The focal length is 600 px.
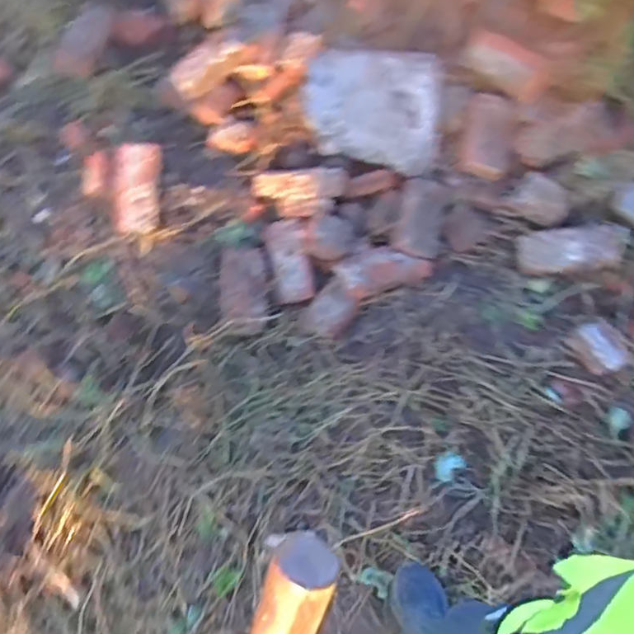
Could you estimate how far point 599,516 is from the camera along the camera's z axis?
4.811ft

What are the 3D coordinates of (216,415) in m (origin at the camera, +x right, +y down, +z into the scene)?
(-0.257, 0.245, 1.464)

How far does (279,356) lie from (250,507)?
0.451 meters

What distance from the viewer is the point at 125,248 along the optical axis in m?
1.623

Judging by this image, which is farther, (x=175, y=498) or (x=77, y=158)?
(x=77, y=158)

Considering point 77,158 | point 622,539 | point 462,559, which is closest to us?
point 462,559

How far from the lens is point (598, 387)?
160.5 centimetres

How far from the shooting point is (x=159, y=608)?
1228 millimetres

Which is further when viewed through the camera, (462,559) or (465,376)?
(465,376)

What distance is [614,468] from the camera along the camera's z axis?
151.7 centimetres

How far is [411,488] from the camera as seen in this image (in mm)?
1335

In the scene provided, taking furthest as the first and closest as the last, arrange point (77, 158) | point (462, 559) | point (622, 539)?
1. point (77, 158)
2. point (622, 539)
3. point (462, 559)

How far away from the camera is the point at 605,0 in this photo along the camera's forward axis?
177.2 centimetres

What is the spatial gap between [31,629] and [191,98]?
143.7cm

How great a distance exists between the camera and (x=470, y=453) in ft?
4.697

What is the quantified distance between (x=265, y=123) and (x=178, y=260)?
49.5cm

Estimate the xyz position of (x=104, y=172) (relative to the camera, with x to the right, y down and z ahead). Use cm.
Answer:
(-58.0, -38.9, 156.8)

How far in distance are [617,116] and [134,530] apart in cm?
171.3

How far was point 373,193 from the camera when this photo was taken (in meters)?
1.756

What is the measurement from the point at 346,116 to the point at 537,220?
63.6 cm

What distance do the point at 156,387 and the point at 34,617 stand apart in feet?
1.843

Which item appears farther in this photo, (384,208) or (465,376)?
(384,208)

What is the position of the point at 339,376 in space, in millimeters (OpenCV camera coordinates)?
(49, 153, 1534)
